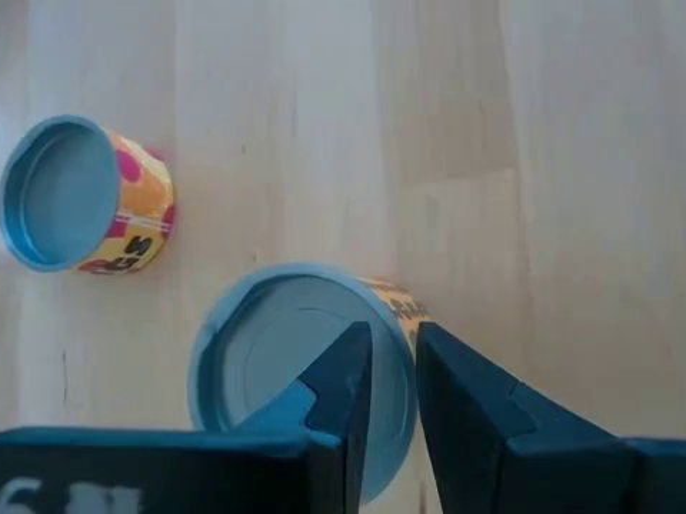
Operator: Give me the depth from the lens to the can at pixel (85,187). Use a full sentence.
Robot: Seen from the camera, the can at pixel (85,187) lies at a depth of 18 cm.
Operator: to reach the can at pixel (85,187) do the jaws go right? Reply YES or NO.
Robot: NO
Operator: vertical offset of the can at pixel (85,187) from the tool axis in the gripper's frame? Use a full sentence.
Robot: Viewed through the wrist-mounted camera, the can at pixel (85,187) is displaced vertically from the gripper's boresight by 2 cm up.
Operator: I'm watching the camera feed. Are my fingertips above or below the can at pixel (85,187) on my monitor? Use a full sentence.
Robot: In the image, the fingertips are below the can at pixel (85,187).
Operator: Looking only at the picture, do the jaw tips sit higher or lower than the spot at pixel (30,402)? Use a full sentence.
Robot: The jaw tips are higher in the picture.
